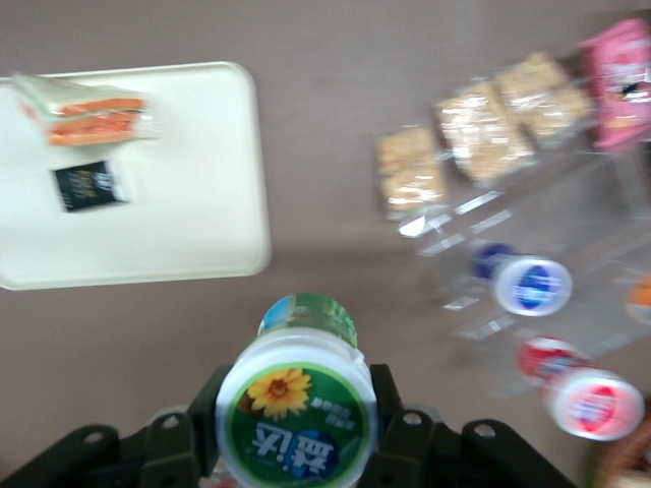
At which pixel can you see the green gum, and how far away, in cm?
(299, 418), 12.0 cm

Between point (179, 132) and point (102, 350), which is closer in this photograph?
point (179, 132)

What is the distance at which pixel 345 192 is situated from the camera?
50.6cm

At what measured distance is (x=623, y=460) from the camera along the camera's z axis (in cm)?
50.7

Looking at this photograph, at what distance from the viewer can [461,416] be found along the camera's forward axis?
569mm

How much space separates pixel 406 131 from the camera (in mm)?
478

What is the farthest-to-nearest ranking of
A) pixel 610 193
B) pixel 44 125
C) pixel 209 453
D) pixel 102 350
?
pixel 102 350 → pixel 610 193 → pixel 44 125 → pixel 209 453

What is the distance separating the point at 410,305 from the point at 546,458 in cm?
32.3

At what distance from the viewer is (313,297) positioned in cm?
18.6

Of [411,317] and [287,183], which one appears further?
[411,317]

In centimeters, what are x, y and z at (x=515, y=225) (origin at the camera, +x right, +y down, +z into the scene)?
(24.2, -2.5, 51.1)

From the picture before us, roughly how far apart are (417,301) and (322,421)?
43.2cm

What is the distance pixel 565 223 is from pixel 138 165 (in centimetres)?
55.8

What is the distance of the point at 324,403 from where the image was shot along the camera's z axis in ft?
0.390

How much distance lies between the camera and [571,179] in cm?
49.8

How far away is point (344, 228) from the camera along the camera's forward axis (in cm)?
51.5

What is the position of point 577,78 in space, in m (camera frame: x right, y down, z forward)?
(0.301, -0.203, 0.473)

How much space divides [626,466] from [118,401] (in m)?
0.701
